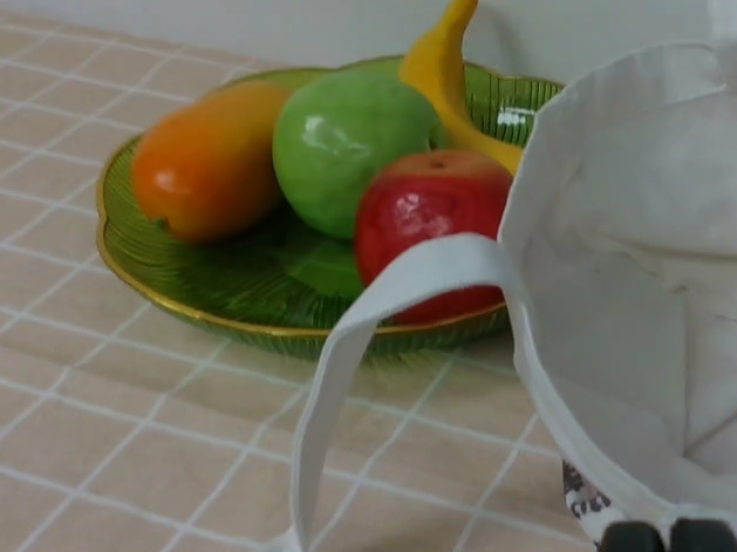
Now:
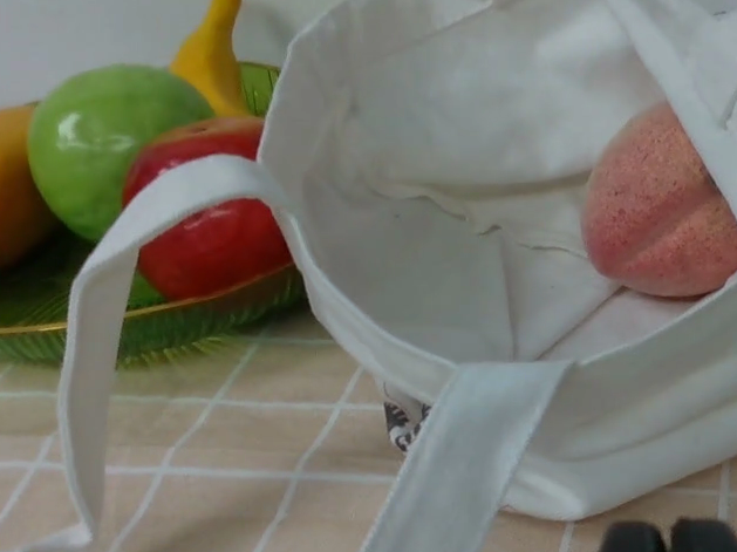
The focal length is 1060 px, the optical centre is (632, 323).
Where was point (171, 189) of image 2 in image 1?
[424, 264]
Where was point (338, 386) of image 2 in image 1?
[519, 423]
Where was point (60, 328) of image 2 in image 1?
[291, 334]
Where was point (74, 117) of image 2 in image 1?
[320, 119]
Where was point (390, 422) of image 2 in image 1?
[567, 483]
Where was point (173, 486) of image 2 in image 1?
[367, 500]
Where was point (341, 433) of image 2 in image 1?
[518, 474]
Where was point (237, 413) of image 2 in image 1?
[427, 434]
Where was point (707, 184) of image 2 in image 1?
out of view
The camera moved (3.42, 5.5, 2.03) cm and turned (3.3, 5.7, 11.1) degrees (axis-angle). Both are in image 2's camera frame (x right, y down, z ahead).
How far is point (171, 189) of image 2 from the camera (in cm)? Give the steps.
In image 1: (424, 264)
Lens distortion: small
Without the rotation = (424, 264) rotated by (-3.3, -5.7, -11.1) degrees = (311, 377)
Shift in y = 377 - 189 = 188 px
Pixels from centre = 377 - 323 = 54 px
Depth = (focal length * move down - pixels from centre * move ahead) / shift = (1060 * 5.5 - 54 * 2.03) / 188 = (5830 - 109.62) / 188 = 5720.38 / 188 = 30.4 cm
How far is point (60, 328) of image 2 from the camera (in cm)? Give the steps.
In image 1: (291, 334)
Lens distortion: small
Without the rotation = (291, 334) rotated by (-3.3, -5.7, -11.1) degrees = (184, 475)
Shift in y = 475 - 328 = 147 px
Pixels from centre = 475 - 323 = 152 px
Depth = (focal length * move down - pixels from centre * move ahead) / shift = (1060 * 5.5 - 152 * 2.03) / 147 = (5830 - 308.56) / 147 = 5521.44 / 147 = 37.6 cm
